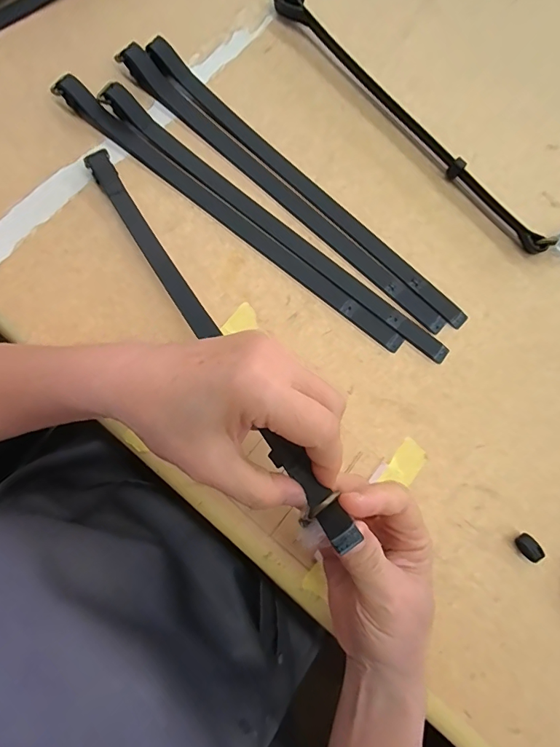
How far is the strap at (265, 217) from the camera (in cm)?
37.4
